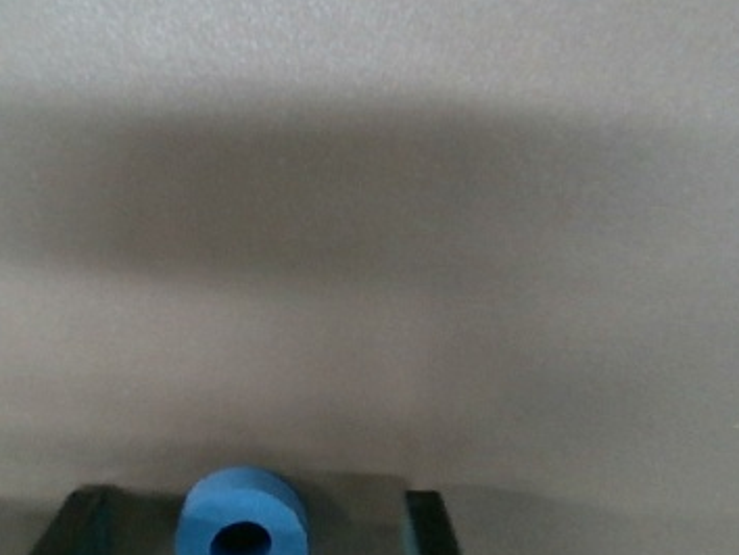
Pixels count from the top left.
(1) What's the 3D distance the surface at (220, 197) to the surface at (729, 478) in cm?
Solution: 11.5 centimetres
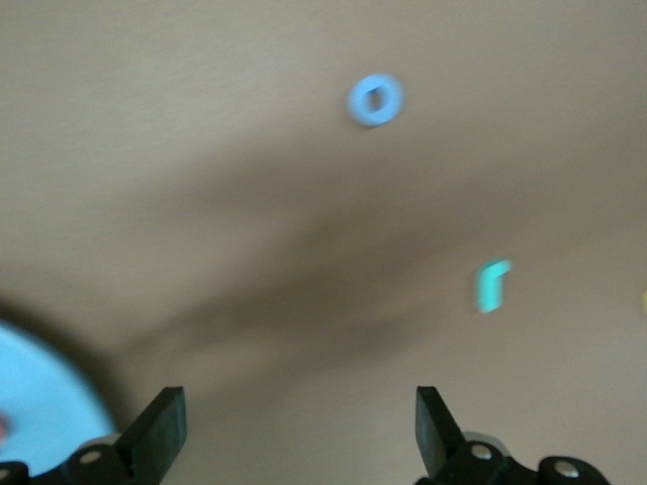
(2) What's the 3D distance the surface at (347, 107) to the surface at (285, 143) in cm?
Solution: 3.9 centimetres
